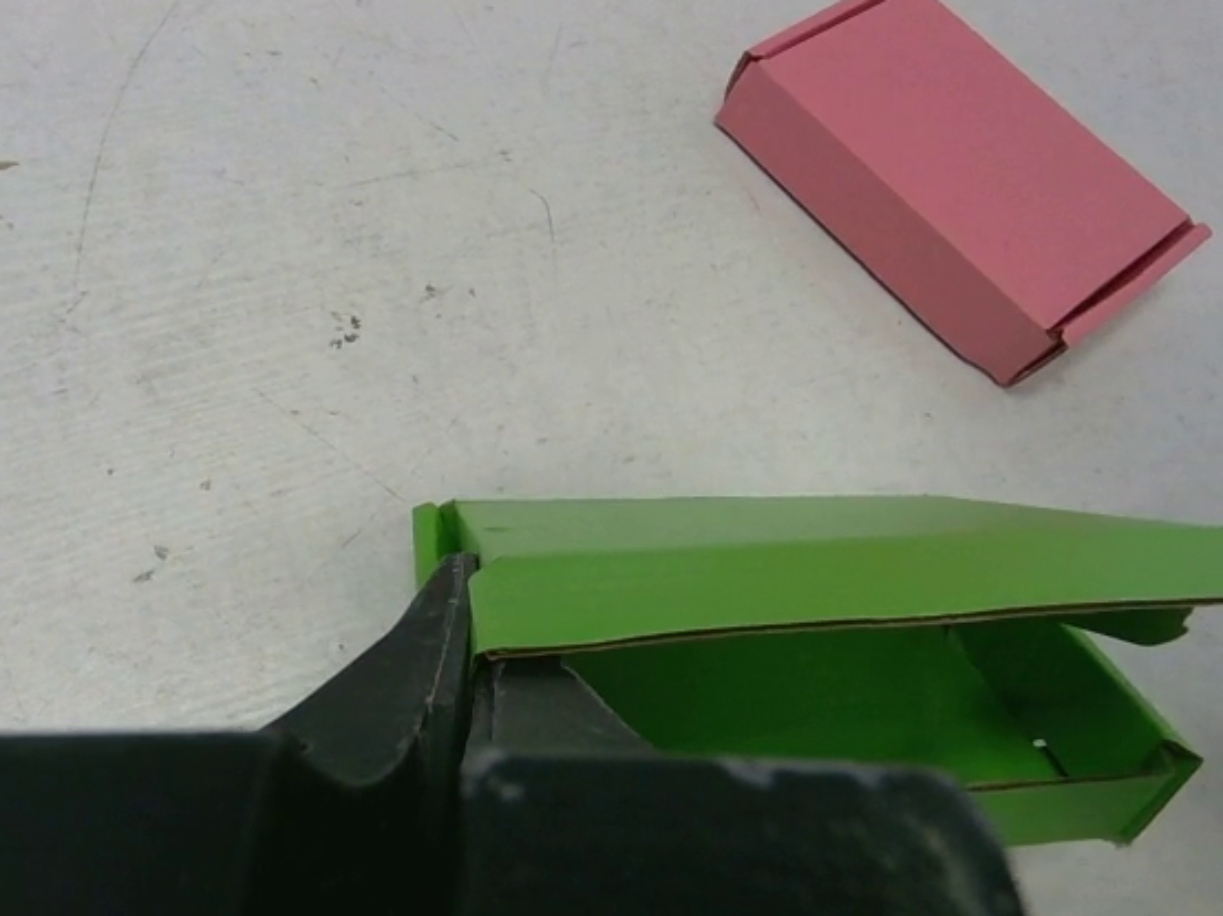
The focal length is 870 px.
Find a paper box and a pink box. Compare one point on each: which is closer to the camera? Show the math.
Paper box: at (873, 619), depth ≈ 11.0 cm
Pink box: at (1014, 232), depth ≈ 24.8 cm
Depths: 11.0 < 24.8
Answer: paper box
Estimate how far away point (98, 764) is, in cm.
3.3
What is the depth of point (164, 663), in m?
0.192
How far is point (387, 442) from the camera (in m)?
0.222
